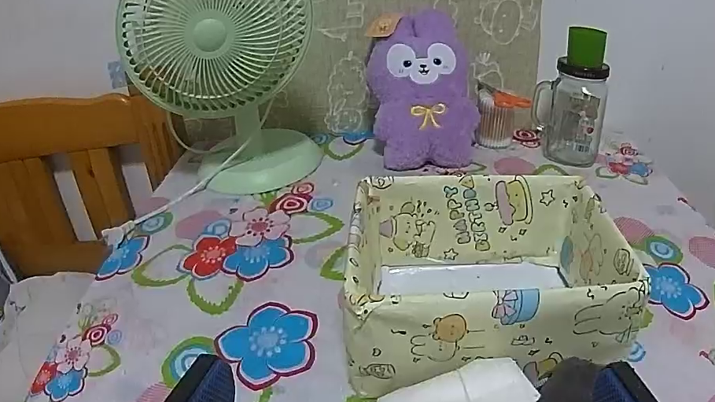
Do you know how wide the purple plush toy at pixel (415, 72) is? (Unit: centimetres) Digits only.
11.8

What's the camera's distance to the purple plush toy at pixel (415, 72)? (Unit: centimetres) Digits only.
59.5

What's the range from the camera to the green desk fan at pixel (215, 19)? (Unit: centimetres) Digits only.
41.9

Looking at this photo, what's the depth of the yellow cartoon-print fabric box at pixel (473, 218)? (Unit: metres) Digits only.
0.412

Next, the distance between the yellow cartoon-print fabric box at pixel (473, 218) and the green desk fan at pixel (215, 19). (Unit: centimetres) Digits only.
31.6

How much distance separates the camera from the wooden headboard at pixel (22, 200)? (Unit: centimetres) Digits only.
70.6

